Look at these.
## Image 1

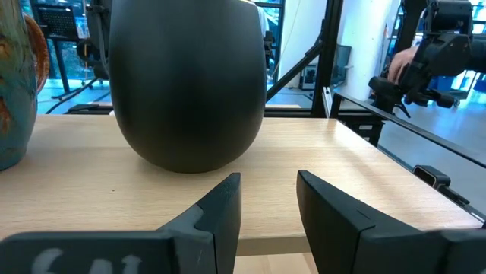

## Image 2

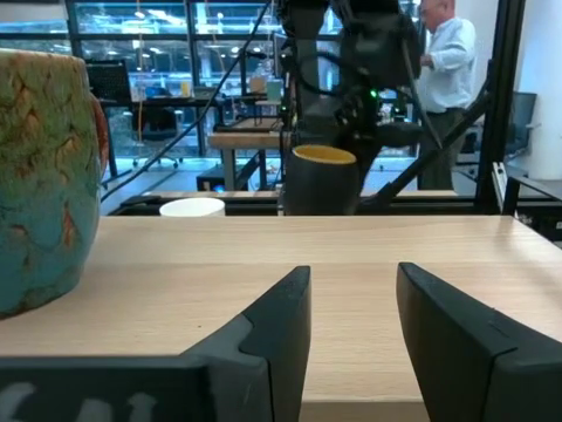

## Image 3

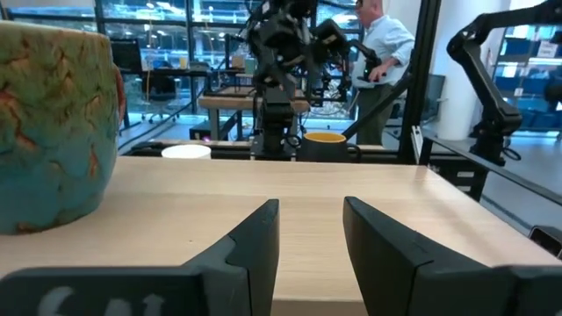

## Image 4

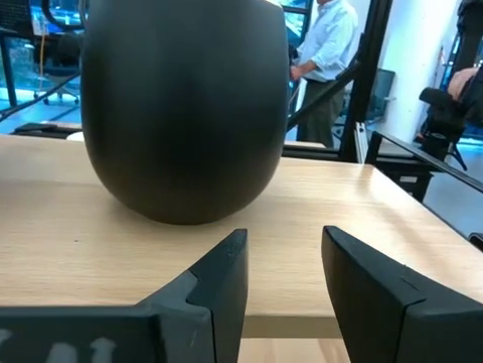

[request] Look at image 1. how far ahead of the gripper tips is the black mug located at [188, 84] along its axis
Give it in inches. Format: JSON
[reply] {"result_in": 1.6}
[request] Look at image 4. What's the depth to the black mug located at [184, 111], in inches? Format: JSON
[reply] {"result_in": 5.3}
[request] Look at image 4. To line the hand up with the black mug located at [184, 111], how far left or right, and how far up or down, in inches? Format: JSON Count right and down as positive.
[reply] {"right_in": -1.5, "down_in": -1.5}
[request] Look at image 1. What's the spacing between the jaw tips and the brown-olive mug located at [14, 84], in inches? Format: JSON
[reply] {"result_in": 6.6}
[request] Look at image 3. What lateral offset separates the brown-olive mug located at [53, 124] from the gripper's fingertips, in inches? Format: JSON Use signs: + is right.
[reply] {"right_in": -5.2}
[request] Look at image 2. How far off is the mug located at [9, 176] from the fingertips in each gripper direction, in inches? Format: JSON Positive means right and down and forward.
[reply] {"right_in": -5.3, "down_in": -0.7, "forward_in": 2.0}
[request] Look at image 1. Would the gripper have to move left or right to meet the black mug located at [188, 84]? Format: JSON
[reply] {"result": "left"}
